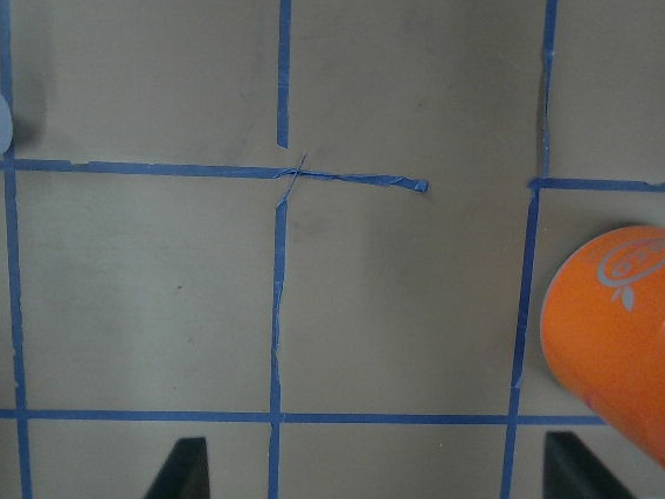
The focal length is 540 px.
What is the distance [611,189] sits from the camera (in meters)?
0.512

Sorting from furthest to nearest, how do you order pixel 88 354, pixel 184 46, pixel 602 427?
1. pixel 602 427
2. pixel 88 354
3. pixel 184 46

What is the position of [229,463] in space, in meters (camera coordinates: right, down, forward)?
(-0.103, 0.213, 0.540)

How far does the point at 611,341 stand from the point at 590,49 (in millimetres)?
265

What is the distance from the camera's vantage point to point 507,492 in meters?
0.558

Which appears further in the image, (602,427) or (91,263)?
(602,427)

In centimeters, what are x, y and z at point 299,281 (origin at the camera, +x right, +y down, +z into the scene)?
(-3.1, 3.0, 51.4)

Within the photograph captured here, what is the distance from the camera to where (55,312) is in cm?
50.9

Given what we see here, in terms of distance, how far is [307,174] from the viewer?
0.498m

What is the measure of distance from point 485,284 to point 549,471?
39.2 cm

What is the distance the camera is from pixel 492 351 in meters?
0.532

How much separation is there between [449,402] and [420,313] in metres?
0.097

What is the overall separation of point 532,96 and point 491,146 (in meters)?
0.058

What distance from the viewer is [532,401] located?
0.542 meters

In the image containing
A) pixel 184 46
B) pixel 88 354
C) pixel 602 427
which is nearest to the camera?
pixel 184 46

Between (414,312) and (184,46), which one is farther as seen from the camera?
(414,312)

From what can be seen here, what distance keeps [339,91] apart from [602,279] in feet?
0.905

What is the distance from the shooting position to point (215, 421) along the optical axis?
0.532 meters

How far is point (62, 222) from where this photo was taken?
496 mm

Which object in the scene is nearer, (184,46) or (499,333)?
(184,46)

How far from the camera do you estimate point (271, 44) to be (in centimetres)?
47.9

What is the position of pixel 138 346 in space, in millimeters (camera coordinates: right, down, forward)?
(-185, 93, 518)

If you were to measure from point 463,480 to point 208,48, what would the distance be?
0.485 m
